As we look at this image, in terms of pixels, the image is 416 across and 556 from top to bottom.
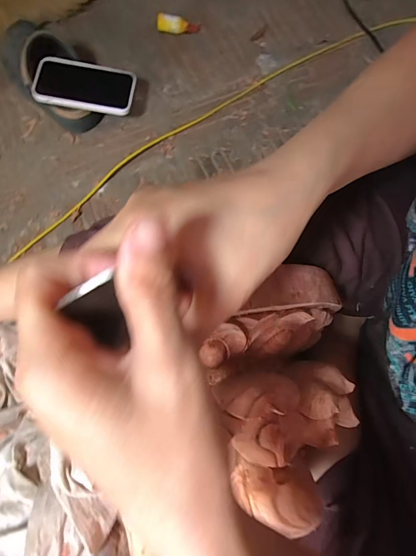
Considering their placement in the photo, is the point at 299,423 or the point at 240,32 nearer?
the point at 299,423

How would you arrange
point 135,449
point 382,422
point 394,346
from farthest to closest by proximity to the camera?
point 382,422, point 394,346, point 135,449

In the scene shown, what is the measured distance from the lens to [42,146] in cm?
54.2

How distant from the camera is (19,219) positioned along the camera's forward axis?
0.50m

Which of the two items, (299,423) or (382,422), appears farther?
(382,422)

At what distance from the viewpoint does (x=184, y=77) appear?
58.2 centimetres

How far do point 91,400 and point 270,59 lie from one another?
2.213 ft

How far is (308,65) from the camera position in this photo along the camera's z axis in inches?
23.31

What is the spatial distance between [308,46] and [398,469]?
674 millimetres

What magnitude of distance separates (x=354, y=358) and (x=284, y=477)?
22.0 centimetres

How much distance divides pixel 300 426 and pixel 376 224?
0.613 feet

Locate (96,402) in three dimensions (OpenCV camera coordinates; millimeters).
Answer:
(-33, 37, 95)

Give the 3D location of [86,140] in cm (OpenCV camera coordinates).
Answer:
(-20.6, -23.1, 54.5)

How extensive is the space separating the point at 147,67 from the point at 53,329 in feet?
2.05

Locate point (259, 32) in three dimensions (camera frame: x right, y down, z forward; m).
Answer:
(0.091, -0.439, 0.593)

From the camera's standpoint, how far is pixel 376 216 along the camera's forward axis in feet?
0.95

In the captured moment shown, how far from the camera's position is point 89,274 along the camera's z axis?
0.401 feet

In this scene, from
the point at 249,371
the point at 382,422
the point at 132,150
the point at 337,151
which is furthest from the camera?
the point at 132,150

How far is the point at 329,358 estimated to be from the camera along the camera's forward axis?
377 mm

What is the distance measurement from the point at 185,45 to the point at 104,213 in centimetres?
35.5

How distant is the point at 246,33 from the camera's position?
610 mm

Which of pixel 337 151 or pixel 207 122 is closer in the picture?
pixel 337 151

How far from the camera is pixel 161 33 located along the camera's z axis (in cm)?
60.9
